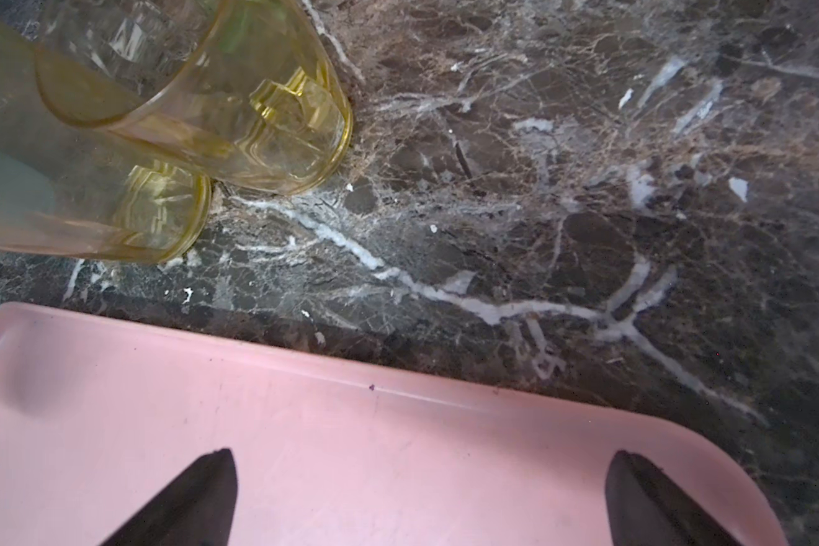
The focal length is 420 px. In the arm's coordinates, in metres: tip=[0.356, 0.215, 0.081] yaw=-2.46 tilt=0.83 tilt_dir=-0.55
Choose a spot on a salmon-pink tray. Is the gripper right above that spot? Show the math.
Salmon-pink tray: at (420, 485)
Spot straight below the gripper: (473, 440)
Gap right in the picture ≈ -0.021 m
Gap up in the picture ≈ -0.015 m
Picture right, in the arm's axes = (cos(yaw), sin(yaw)) = (cos(-2.46), sin(-2.46)) = (-0.777, -0.630)
Picture up, in the arm's axes = (-sin(yaw), cos(yaw)) = (0.630, -0.777)
Move = gap right · picture right + gap up · picture up = -0.021 · (-0.777, -0.630) + (-0.015) · (0.630, -0.777) = (0.007, 0.025) m
Target = tip + move = (0.356, 0.215) + (0.007, 0.025) = (0.363, 0.240) m
Length of the move = √(0.007² + 0.025²) = 0.026 m
Lined up (within 0.02 m)? 0.026 ≥ 0.02, so no
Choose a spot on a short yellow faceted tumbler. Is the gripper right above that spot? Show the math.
Short yellow faceted tumbler: at (172, 10)
Spot straight below the gripper: (473, 440)
Gap right in the picture ≈ -0.098 m
Gap up in the picture ≈ 0.150 m
Picture right, in the arm's axes = (cos(yaw), sin(yaw)) = (cos(-2.46), sin(-2.46)) = (-0.777, -0.630)
Picture up, in the arm's axes = (-sin(yaw), cos(yaw)) = (0.630, -0.777)
Move = gap right · picture right + gap up · picture up = -0.098 · (-0.777, -0.630) + 0.150 · (0.630, -0.777) = (0.171, -0.055) m
Target = tip + move = (0.356, 0.215) + (0.171, -0.055) = (0.527, 0.160) m
Length of the move = √(0.171² + (-0.055)²) = 0.180 m
Lined up (within 0.02 m)? 0.180 ≥ 0.02, so no
